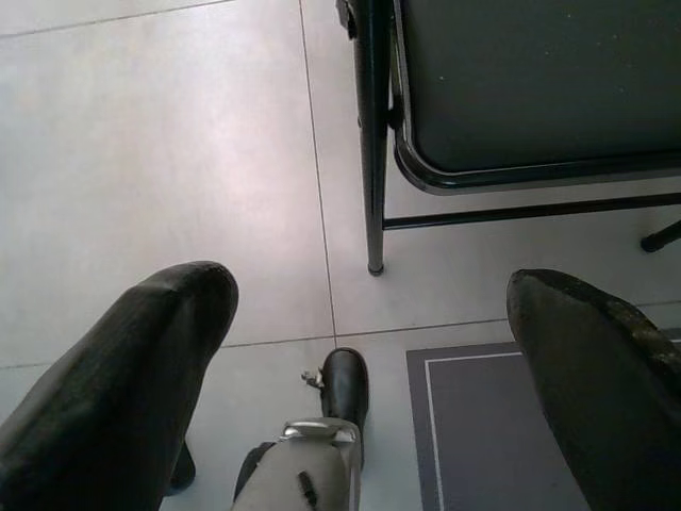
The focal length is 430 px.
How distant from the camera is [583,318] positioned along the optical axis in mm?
75

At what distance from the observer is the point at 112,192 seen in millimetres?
714

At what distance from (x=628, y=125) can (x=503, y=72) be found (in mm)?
84

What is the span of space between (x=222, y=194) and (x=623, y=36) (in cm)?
56.0

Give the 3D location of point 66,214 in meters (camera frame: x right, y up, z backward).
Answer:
(-0.460, 0.060, -0.719)

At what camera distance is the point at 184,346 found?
0.253 ft

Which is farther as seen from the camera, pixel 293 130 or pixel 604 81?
pixel 293 130

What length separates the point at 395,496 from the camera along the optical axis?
63.7cm

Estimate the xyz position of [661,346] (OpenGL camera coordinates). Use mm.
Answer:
(48, -14, -64)

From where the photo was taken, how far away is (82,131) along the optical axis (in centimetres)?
73.1

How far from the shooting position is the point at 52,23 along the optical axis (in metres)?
0.76

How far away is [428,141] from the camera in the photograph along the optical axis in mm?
280

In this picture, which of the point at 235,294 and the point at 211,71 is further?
the point at 211,71

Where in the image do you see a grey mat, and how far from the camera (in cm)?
(480, 425), 63.7 cm

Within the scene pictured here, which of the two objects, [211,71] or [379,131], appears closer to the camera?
[379,131]

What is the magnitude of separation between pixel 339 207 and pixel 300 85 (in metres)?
0.21

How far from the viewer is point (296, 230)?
2.222 ft

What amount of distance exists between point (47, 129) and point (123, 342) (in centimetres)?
85.5
